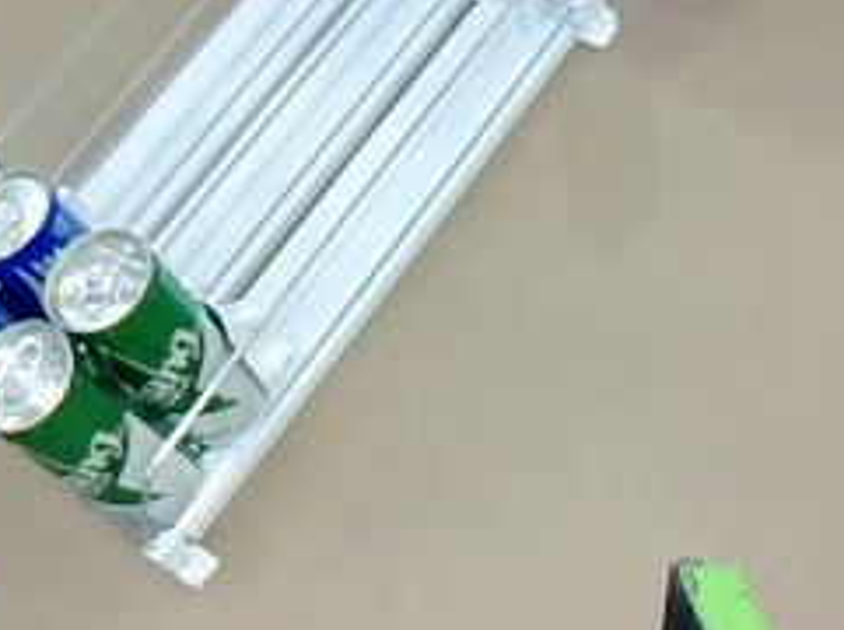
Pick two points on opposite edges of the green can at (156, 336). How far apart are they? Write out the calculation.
Actual size ≈ 5.1 cm
Edge pixels: (112, 379), (195, 299)
Size in the image = √((195 − 112)² + (379 − 299)²) = 115 px
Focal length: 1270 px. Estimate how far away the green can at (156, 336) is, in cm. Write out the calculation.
Distance = focal length × actual size / size in the image = 1270 × 5.1 / 115 = 56.3 cm
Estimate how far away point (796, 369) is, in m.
0.56
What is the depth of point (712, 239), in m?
0.61
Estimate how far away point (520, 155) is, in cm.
67.7
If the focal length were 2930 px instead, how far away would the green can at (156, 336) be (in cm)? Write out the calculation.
Distance = focal length × actual size / size in the image = 2930 × 5.1 / 115 = 129.9 cm
